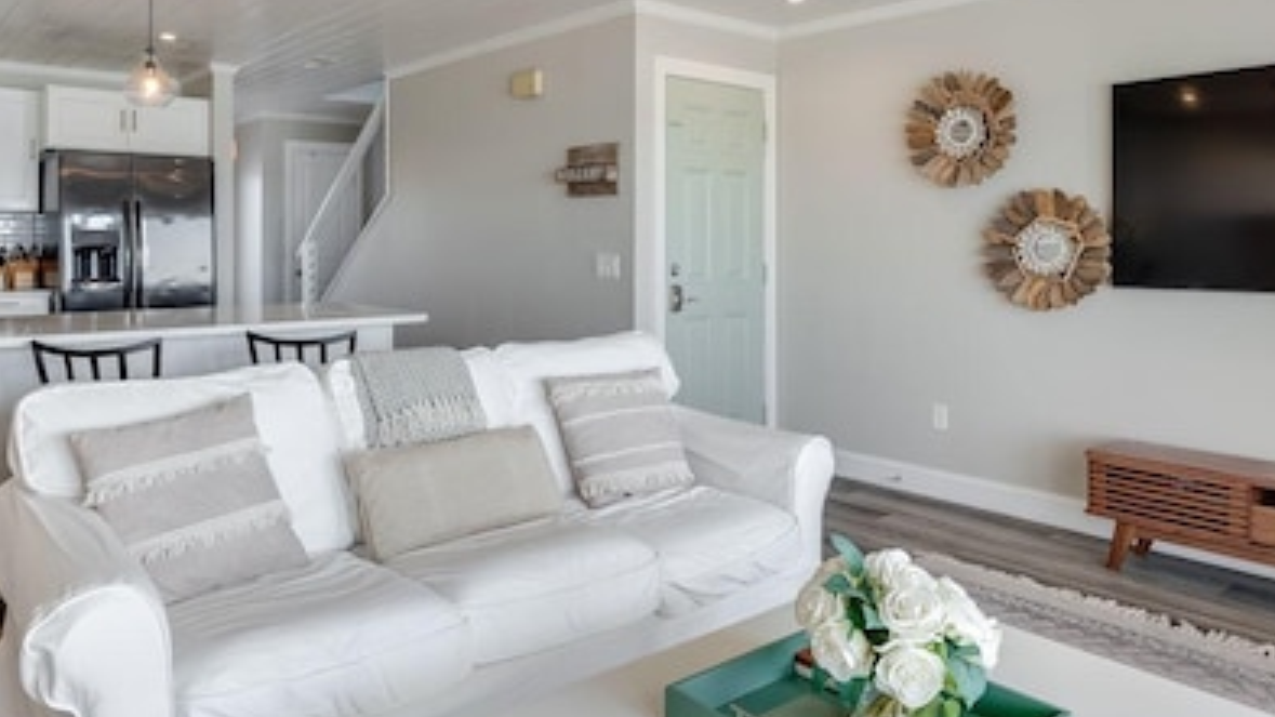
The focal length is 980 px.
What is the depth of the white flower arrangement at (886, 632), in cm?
143.3
